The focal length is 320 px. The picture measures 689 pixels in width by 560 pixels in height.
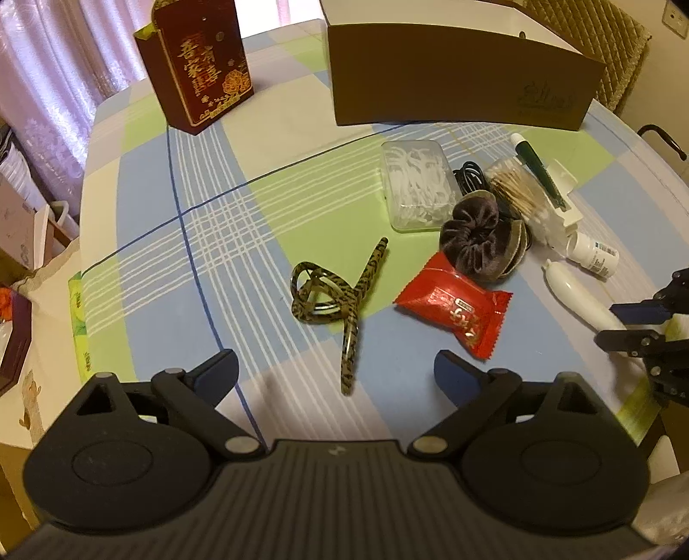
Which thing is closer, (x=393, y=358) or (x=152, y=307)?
(x=393, y=358)

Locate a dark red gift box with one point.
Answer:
(198, 69)

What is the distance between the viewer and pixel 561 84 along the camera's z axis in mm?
258

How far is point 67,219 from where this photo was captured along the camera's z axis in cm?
108.3

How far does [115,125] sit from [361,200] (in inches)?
17.07

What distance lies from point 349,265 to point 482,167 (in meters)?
0.176

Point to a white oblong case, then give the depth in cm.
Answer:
[577, 297], 19.1 cm

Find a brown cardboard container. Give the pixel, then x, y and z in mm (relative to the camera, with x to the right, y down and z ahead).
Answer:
(456, 86), at (126, -198, 279)

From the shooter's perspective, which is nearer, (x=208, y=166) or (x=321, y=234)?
(x=321, y=234)

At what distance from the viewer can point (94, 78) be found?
84.1cm

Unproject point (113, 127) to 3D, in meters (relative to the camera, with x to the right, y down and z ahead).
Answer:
(-0.360, -0.237, 0.382)

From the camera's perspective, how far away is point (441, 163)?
0.251m

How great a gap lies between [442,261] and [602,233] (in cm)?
19.7

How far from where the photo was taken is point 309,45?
45.5cm

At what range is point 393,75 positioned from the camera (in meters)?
0.269

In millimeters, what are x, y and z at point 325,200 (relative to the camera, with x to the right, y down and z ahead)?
(-10, -65, 272)

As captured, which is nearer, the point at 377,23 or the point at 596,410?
the point at 596,410

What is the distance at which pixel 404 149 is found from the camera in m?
0.260

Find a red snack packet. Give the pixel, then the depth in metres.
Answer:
[452, 310], 0.188 metres

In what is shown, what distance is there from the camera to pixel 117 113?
406 mm

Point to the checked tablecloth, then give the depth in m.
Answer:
(258,206), 0.273 m

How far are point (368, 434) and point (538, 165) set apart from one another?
25.4 centimetres

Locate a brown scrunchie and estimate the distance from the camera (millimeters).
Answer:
[478,241], 207 millimeters
